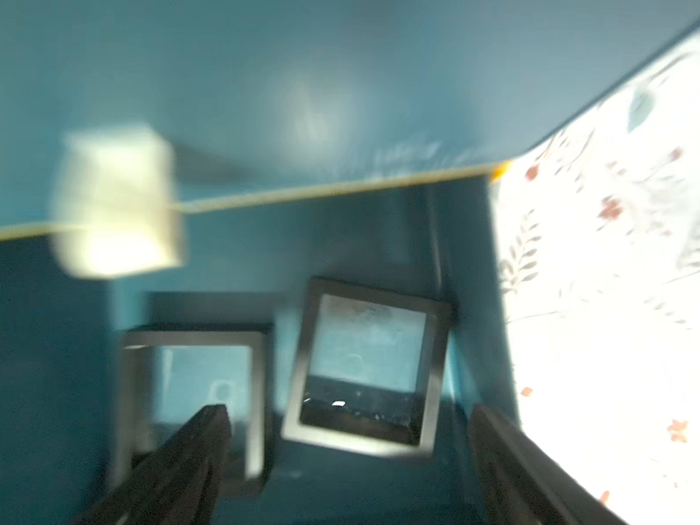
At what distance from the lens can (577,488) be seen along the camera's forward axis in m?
0.06

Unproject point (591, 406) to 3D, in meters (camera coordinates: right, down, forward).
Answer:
(0.130, 0.072, 0.160)

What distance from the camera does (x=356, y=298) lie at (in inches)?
6.27

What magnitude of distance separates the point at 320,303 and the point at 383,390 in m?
0.06

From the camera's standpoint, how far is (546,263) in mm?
166

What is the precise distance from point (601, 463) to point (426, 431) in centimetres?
9.9

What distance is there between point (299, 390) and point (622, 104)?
0.789 ft

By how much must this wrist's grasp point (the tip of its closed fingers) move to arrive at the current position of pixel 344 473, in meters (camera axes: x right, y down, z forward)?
(-0.003, 0.055, 0.061)

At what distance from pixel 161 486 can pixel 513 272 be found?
0.564ft

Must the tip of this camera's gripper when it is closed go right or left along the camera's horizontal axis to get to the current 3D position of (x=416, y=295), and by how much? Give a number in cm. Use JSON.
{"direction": "right", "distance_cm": 3.6}

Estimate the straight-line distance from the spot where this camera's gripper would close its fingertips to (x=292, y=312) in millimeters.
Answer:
79

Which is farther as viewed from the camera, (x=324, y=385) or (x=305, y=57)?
(x=324, y=385)

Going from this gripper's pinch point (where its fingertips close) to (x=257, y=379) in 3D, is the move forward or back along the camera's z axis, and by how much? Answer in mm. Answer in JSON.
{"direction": "forward", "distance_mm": 52}

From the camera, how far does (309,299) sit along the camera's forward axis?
0.16m

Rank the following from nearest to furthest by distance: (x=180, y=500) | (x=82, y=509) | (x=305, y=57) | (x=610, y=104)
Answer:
(x=305, y=57) < (x=180, y=500) < (x=82, y=509) < (x=610, y=104)

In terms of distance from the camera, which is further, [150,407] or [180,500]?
[150,407]

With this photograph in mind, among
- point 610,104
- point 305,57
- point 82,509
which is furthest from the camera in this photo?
point 610,104

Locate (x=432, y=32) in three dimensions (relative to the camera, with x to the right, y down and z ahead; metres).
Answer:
(0.011, -0.030, 0.040)

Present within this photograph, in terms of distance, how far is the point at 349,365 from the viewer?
162 mm

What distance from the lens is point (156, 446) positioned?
16.0 cm

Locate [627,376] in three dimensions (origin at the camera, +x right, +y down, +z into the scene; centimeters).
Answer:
(15.1, 5.8, 16.1)

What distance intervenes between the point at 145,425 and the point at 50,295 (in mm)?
74

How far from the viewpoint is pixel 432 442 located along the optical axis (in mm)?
144

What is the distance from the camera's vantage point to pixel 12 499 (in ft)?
0.37

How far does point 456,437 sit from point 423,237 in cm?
10.1

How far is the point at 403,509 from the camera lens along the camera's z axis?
156 mm

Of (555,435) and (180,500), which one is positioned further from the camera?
(555,435)
